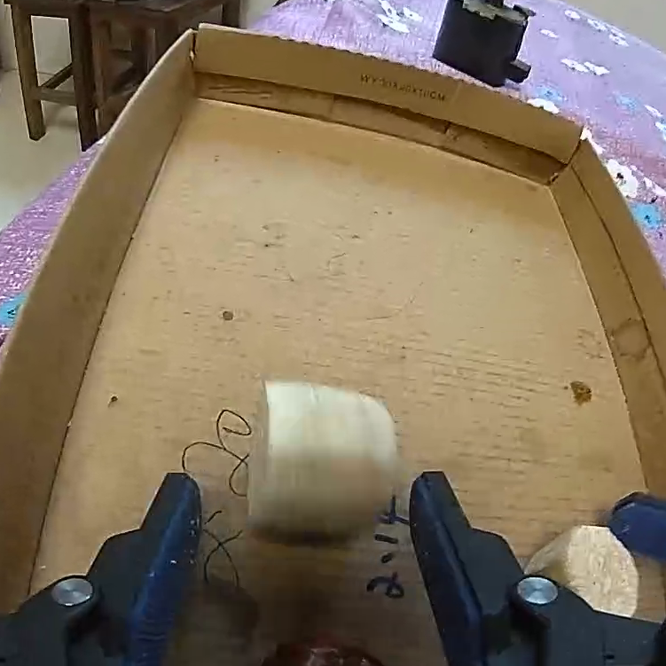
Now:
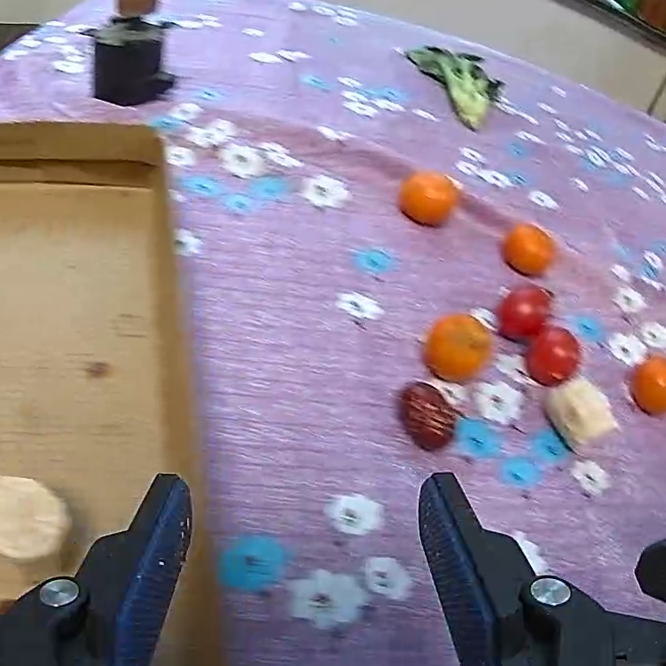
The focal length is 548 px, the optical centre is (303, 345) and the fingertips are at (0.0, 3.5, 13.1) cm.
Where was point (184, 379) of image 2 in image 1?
out of view
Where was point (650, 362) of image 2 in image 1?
out of view
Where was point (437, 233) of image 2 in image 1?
out of view
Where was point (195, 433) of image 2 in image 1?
out of view
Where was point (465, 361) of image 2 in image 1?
out of view
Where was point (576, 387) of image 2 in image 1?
out of view
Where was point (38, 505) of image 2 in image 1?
[619, 562]
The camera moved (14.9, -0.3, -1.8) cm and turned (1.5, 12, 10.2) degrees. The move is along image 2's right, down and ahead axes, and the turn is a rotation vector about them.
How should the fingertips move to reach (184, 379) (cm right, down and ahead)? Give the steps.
Same point in image 1: out of view, so can't triangulate
Estimated depth ~ 19.0 cm
Right of the camera = (x - centre x) * depth / focal length = (184 - 303) * 19.0 / 548 = -4.1 cm
Down from the camera = (y - centre y) * depth / focal length = (379 - 345) * 19.0 / 548 = 1.2 cm
Offset = (right, down, depth) - fingertips = (-4.1, 1.2, 19.0) - (0.0, 3.5, 13.1) = (-4.1, -2.3, 5.9) cm
Would closing now pinch that exact spot? no
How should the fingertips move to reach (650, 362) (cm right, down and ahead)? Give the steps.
Same point in image 1: out of view, so can't triangulate
Estimated depth ~ 27.2 cm
Right of the camera ~ 20.1 cm
Down from the camera ~ 1.0 cm
Offset = (right, down, depth) - fingertips = (20.1, 1.0, 27.2) - (0.0, 3.5, 13.1) = (20.1, -2.5, 14.1) cm
Would closing now pinch that exact spot? no
